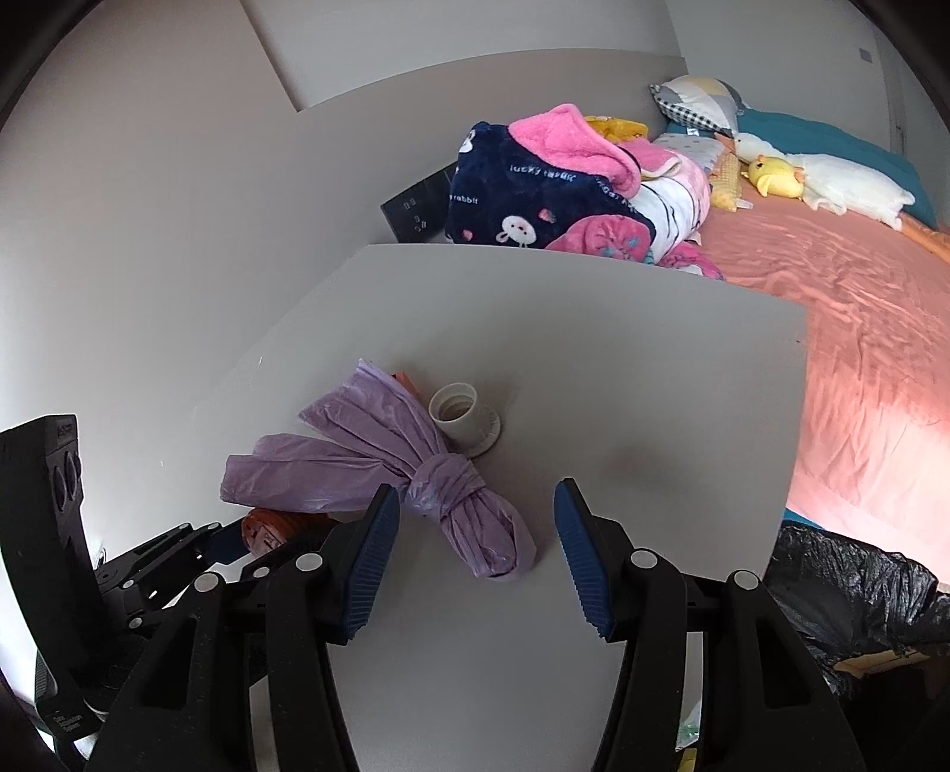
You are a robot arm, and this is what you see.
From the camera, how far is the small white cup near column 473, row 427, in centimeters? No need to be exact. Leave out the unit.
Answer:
17
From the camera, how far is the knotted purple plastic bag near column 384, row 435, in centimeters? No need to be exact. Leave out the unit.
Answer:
17
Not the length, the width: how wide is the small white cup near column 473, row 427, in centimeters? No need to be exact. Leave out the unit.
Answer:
2
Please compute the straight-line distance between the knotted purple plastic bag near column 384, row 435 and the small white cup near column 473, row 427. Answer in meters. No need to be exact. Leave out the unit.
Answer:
0.04
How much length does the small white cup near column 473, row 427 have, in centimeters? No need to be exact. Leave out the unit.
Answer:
4
